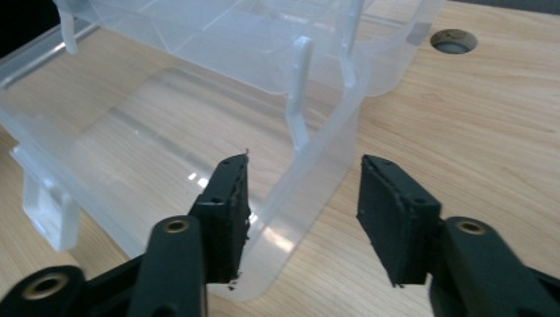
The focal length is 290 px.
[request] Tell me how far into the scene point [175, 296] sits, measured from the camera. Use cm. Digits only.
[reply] 5.0
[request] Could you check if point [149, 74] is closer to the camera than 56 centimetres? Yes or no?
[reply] yes
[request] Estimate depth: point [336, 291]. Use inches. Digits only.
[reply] 8.1
